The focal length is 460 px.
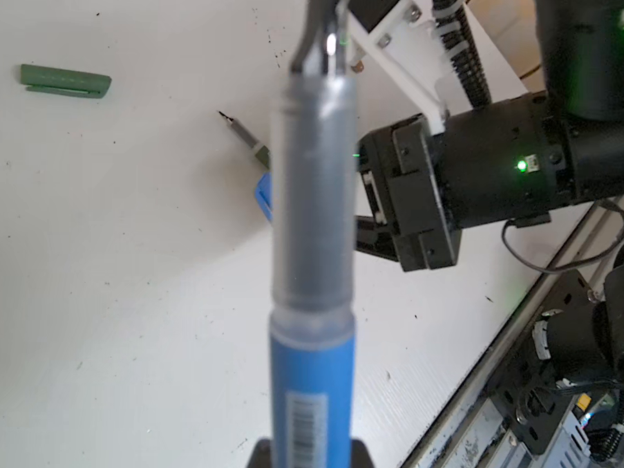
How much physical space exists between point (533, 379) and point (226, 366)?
0.283 metres

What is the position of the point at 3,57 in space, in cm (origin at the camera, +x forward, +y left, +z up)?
(32.1, 21.9, 11.8)

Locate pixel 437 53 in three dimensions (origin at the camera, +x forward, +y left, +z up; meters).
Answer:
(0.236, -0.065, 0.088)

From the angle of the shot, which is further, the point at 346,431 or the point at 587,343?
the point at 587,343

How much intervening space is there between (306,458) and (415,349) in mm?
350

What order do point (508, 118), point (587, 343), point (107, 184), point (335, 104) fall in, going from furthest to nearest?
point (587, 343), point (107, 184), point (508, 118), point (335, 104)

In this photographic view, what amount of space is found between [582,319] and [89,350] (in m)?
0.398

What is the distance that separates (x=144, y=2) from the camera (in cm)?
38.7

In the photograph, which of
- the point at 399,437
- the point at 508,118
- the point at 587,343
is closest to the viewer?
the point at 508,118

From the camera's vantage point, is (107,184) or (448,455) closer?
(107,184)

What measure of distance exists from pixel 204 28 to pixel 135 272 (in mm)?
219

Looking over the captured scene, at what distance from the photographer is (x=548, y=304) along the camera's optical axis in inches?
19.00

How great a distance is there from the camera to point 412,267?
8.94 inches

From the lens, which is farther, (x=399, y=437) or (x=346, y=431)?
(x=399, y=437)

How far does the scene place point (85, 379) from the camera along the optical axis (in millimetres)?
286

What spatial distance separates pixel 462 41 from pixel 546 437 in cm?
35.9

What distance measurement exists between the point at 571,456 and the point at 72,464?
41.0 centimetres

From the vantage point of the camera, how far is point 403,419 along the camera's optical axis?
14.70 inches

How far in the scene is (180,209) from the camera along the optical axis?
0.345 m

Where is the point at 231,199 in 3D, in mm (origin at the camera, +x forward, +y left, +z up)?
(366, 64, 27)

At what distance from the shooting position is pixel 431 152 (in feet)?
0.714

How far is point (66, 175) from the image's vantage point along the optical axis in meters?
0.316

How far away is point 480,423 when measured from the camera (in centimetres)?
40.3
